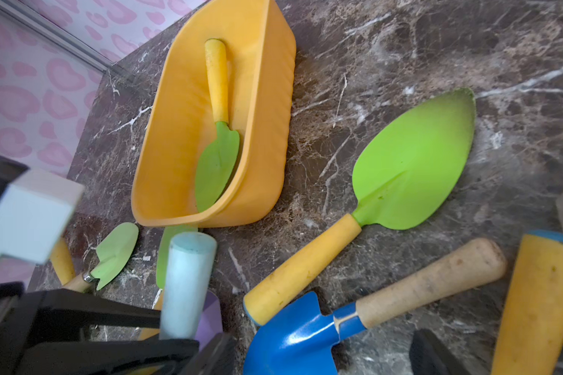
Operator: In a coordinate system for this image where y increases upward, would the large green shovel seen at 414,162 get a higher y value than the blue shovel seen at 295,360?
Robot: yes
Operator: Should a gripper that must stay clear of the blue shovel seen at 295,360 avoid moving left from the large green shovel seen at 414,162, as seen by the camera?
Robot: yes
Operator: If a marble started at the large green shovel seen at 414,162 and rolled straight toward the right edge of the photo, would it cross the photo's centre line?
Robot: no
